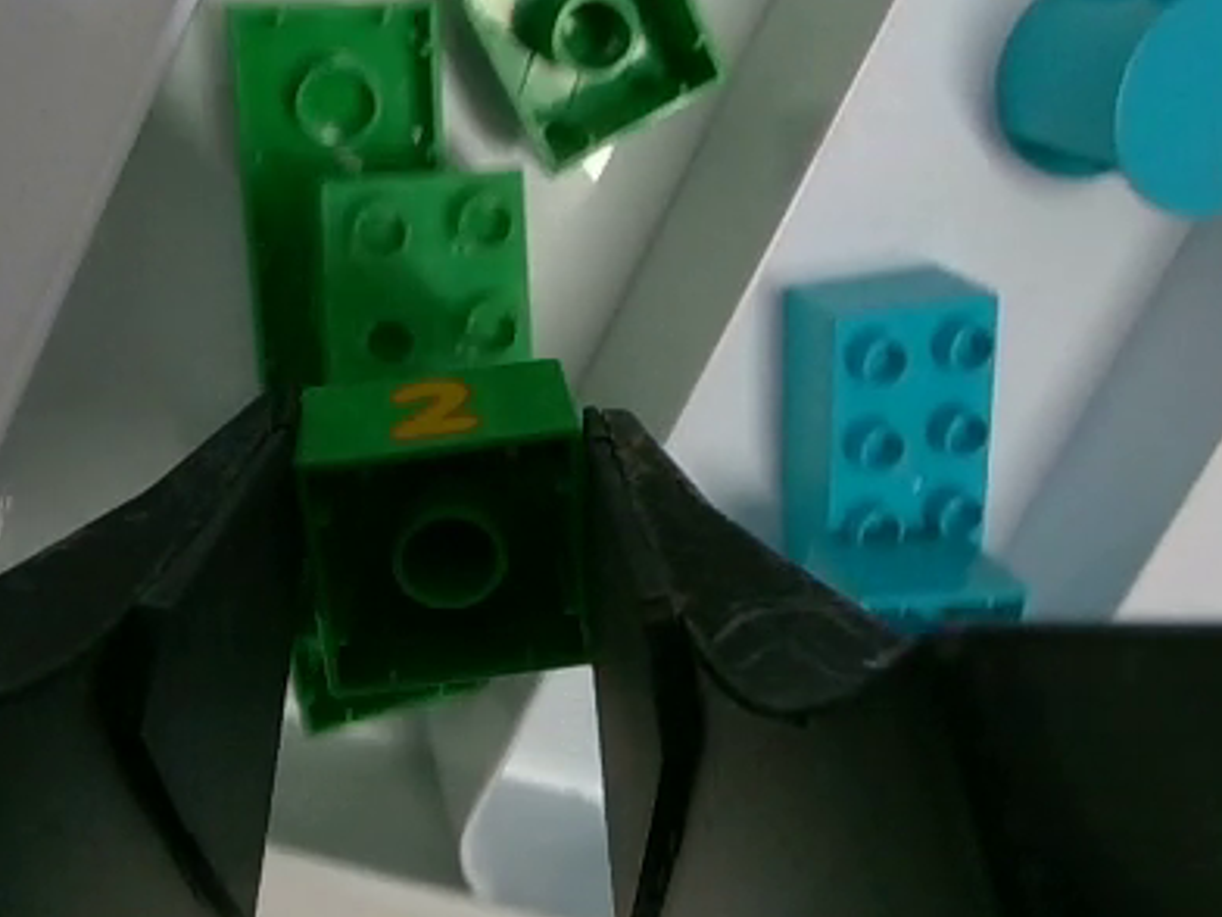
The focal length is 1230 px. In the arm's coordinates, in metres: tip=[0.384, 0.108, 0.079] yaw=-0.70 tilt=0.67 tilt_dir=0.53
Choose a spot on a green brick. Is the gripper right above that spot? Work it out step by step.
Green brick: at (587, 26)
Spot straight below the gripper: (446, 433)
Offset right in the image ≈ 0.031 m
Offset up in the image ≈ 0.047 m
Image right, in the arm's axes = (cos(yaw), sin(yaw)) = (cos(-0.70), sin(-0.70)) = (0.765, -0.644)
Image up, in the arm's axes = (-sin(yaw), cos(yaw)) = (0.644, 0.765)
Move = offset right * image right + offset up * image up = 0.031 * (0.765, -0.644) + 0.047 * (0.644, 0.765) = (0.054, 0.016) m
Target = tip + move = (0.384, 0.108) + (0.054, 0.016) = (0.438, 0.124) m
Distance to move = sqrt(0.054^2 + 0.016^2) = 0.056 m
Lined up (within 0.02 m)? 0.056 >= 0.02, so no
